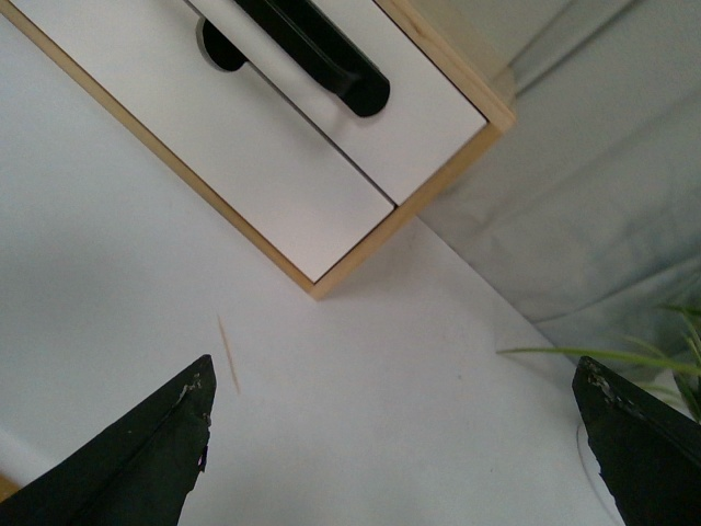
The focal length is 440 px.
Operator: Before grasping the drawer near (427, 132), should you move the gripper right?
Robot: Yes
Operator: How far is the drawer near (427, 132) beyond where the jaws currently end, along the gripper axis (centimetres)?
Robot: Roughly 20.1 centimetres
